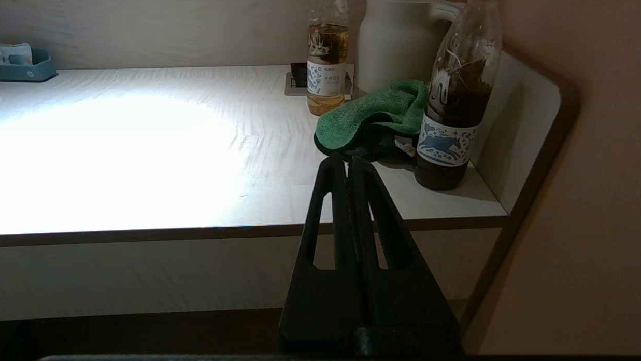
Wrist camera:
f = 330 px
the spot at pixel (280, 290) distance to camera: 44 centimeters
d(the spot at pixel (10, 37), the spot at pixel (157, 41)): 31 centimeters
depth at the spot at pixel (43, 29): 72 centimeters
the spot at pixel (157, 41) range from camera: 74 centimeters
the spot at pixel (10, 37) camera distance: 73 centimeters
camera-to-spot at pixel (529, 40) distance: 37 centimeters
